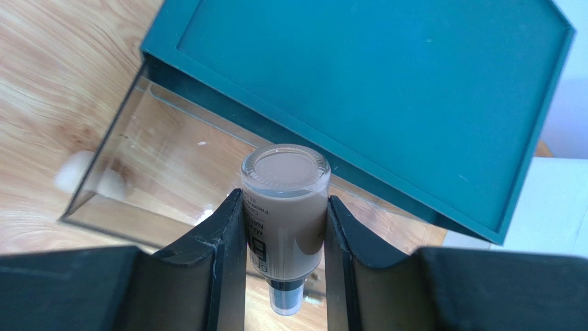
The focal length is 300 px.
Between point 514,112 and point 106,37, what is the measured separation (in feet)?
1.261

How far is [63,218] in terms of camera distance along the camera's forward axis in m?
0.142

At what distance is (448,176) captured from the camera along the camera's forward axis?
242 millimetres

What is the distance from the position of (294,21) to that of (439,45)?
0.404 ft

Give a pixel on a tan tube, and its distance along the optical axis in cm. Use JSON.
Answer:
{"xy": [284, 172], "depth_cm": 11.9}

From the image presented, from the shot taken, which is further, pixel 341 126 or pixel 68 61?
pixel 68 61

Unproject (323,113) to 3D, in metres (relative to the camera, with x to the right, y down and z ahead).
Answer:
(0.021, -0.033, 0.189)

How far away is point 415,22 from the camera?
21.6 cm

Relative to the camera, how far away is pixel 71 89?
0.264 m

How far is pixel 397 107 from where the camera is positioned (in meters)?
0.215

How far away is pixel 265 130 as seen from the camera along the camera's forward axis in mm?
249

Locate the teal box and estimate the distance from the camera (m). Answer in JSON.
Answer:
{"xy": [373, 89], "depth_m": 0.205}

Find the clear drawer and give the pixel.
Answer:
[159, 172]

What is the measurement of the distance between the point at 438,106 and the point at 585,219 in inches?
11.04

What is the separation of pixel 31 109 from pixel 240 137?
0.185 metres

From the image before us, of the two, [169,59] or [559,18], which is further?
[559,18]

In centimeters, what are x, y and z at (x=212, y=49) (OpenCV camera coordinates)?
(-4.2, -6.2, 15.9)

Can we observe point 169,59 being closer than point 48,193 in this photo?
Yes

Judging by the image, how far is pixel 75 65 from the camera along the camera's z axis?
0.866ft

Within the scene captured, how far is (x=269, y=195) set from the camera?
0.110 meters
